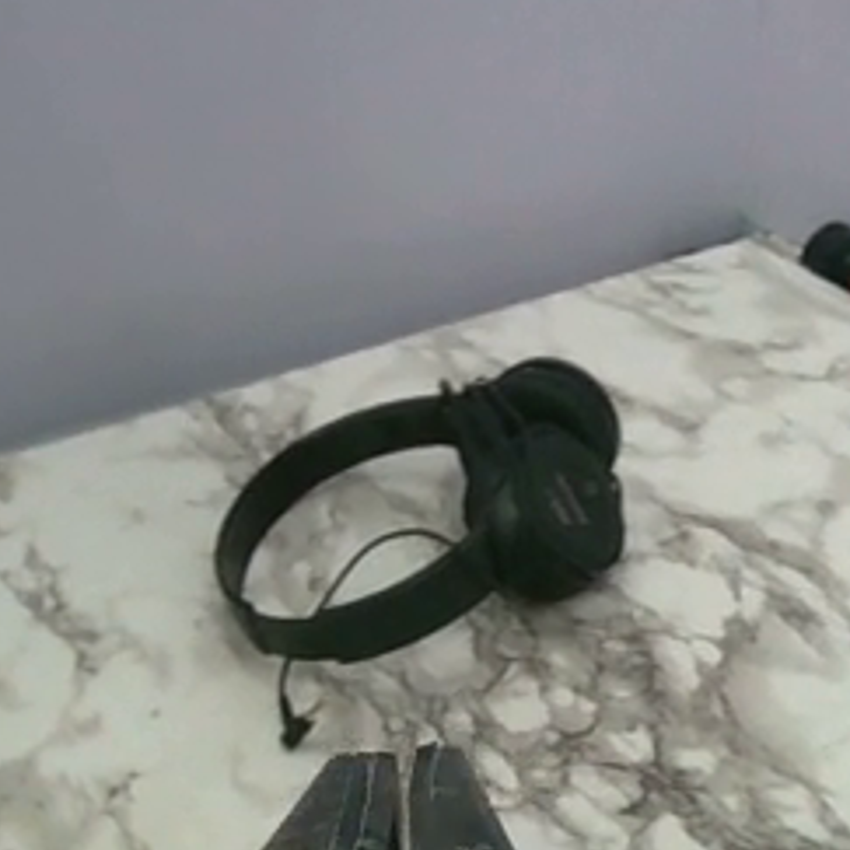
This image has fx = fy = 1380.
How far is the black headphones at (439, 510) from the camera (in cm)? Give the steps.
Actual size: about 17.3 cm
Endpoints: (217, 578), (612, 459)
Size in pixels = sqrt((612 - 217)^2 + (578 - 459)^2) = 413 px
Depth = focal length * actual size / size in pixels = 1380 * 17.3 / 413 = 57.8 cm
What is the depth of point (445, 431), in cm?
63.1
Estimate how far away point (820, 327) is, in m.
0.761
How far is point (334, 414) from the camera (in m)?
0.703
